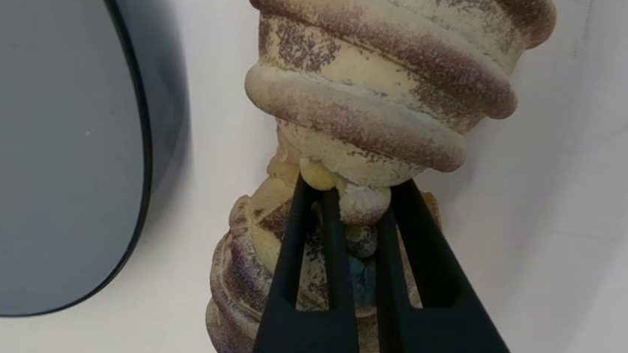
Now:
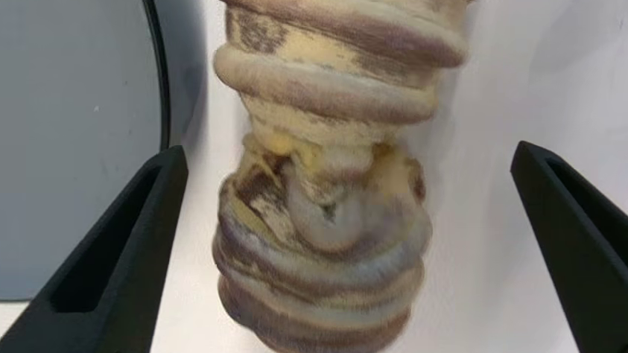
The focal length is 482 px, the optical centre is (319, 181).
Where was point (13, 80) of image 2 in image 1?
[5, 108]
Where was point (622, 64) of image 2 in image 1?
[588, 84]
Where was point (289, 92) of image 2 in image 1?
moved
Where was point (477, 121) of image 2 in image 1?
hidden
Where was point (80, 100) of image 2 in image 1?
[67, 127]
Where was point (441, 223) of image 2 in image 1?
hidden
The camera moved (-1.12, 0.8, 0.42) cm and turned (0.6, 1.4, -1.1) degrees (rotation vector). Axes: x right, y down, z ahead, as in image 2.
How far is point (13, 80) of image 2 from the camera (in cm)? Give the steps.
Same point in image 1: (5, 108)
Lens distortion: small
Without the rotation = (5, 108) rotated by (-0.6, -1.4, 1.1) degrees = (-10, 106)
Disparity in y = 106 - 80 = 26 px
Pixels from centre = 106 - 181 = -75 px
Depth = (focal length · move down - pixels from centre · move ahead) / disparity = (482 · 0.8 - (-75) · 0.42) / 26 = (385.6 - (-31.5)) / 26 = 417.1 / 26 = 16.0 cm
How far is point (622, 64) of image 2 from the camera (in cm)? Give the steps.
Same point in image 1: (588, 84)
Lens distortion: small
Without the rotation = (588, 84) rotated by (-0.6, -1.4, 1.1) degrees = (574, 95)
Disparity in x = 574 - 622 = -48 px
Pixels from centre = 574 - 319 = 255 px
Depth = (focal length · move right - pixels from centre · move ahead) / disparity = (482 · (-1.12) - 255 · 0.42) / (-48) = (-539.84 - 107.1) / (-48) = -646.94 / (-48) = 13.5 cm
